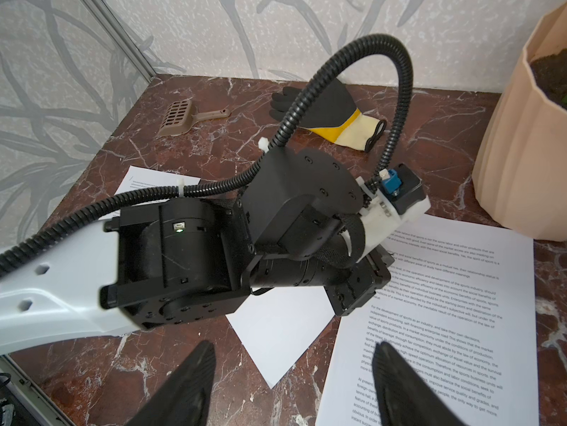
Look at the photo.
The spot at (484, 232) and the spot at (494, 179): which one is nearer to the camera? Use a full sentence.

Out of the spot at (484, 232) and the spot at (494, 179), closest to the camera is the spot at (494, 179).

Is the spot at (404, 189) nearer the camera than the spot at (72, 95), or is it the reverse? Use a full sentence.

Measured from the camera, the closer of the spot at (404, 189) and the spot at (72, 95) is the spot at (404, 189).

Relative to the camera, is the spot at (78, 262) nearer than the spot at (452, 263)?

Yes.

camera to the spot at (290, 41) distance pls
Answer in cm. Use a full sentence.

In this image, the depth of the spot at (290, 41) is roughly 51.9 cm.

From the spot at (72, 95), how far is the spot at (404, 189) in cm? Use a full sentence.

The distance separating the spot at (72, 95) and the spot at (404, 189) is roughly 82.8 cm.

